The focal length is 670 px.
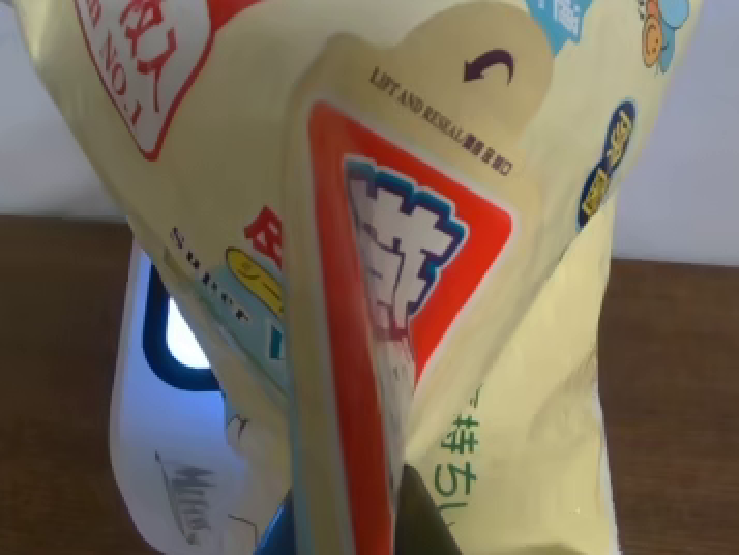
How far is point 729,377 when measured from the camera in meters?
0.250

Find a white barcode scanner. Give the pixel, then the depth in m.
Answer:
(170, 400), 0.178 m

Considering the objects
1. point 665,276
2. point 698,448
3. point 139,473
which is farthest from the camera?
point 665,276

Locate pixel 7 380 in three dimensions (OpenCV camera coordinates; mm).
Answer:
(-142, 40, 260)

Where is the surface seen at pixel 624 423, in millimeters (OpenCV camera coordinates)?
(89, 51, 239)

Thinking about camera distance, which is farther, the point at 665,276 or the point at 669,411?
the point at 665,276

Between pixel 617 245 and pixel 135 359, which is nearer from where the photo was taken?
pixel 135 359

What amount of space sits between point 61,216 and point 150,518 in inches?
7.55

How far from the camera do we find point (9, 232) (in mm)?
317

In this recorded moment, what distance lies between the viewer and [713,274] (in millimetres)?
284

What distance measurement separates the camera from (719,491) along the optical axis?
0.221 meters

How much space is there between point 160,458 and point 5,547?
0.085 metres

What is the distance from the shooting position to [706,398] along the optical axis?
0.802ft

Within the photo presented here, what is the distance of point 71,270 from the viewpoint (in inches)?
11.77

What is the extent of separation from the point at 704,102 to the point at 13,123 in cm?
27.7

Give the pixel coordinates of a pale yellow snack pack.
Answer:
(381,131)

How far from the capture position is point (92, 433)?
9.56 inches

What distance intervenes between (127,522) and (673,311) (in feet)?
0.716

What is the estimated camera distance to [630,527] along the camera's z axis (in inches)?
8.44
